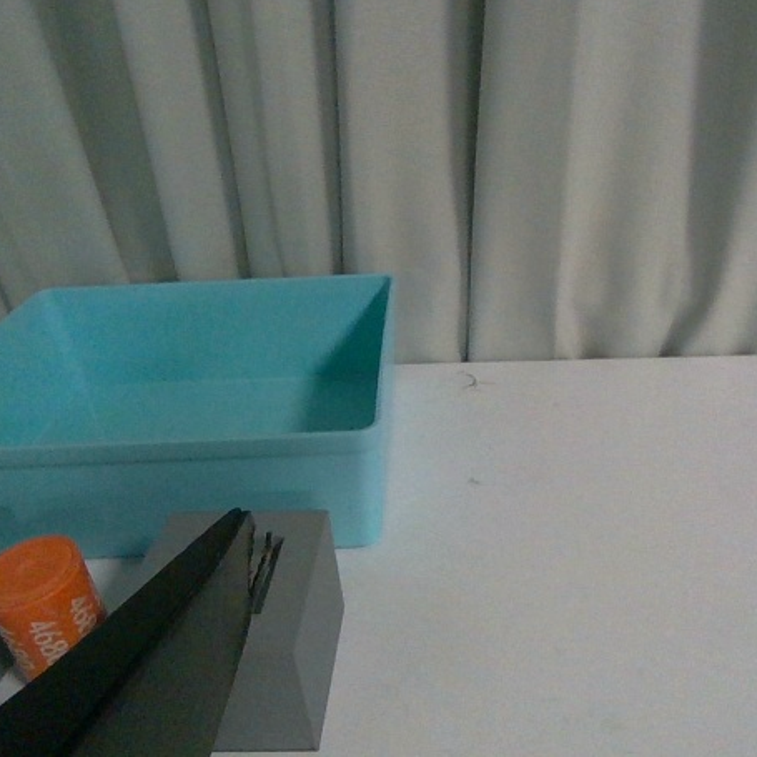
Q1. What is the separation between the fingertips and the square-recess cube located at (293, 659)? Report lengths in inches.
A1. Around 8.9in, I'd say.

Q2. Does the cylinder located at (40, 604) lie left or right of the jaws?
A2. Left, as far as I can tell.

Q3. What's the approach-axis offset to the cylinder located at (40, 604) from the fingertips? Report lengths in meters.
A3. 0.138m more.

